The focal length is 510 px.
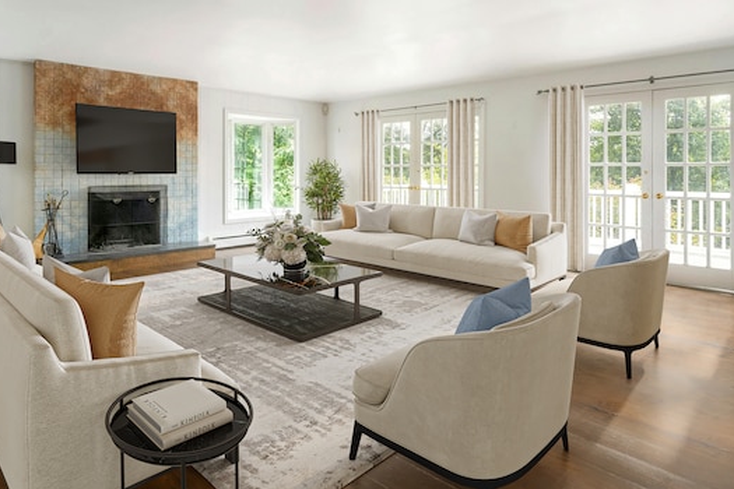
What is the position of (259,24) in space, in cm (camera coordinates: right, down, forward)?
(-92, -189, 430)

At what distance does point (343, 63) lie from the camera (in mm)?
5872

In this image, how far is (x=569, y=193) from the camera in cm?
621

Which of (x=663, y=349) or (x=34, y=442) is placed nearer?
(x=34, y=442)

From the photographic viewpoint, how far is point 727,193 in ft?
17.2

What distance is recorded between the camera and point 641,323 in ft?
10.1

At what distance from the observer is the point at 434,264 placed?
214 inches

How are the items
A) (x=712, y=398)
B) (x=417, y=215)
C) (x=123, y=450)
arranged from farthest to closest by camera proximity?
(x=417, y=215) → (x=712, y=398) → (x=123, y=450)

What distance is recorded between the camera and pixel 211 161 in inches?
302

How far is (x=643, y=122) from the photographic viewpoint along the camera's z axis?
18.6 ft

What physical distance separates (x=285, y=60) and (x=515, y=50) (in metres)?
2.51

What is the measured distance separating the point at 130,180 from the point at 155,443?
5940mm

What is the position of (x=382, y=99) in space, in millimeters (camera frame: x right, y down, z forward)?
(248, -2371, 8264)

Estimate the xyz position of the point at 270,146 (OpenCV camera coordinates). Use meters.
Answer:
(-1.67, -1.70, 8.71)

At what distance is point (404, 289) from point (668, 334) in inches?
91.1

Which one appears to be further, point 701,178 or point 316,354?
point 701,178

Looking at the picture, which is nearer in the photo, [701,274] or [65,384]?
[65,384]

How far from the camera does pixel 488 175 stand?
23.2ft

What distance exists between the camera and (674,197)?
5555mm

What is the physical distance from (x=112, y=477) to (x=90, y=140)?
5424mm

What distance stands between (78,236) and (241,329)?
12.0 feet

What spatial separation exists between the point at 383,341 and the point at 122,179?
473 cm

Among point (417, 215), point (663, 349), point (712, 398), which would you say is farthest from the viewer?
point (417, 215)
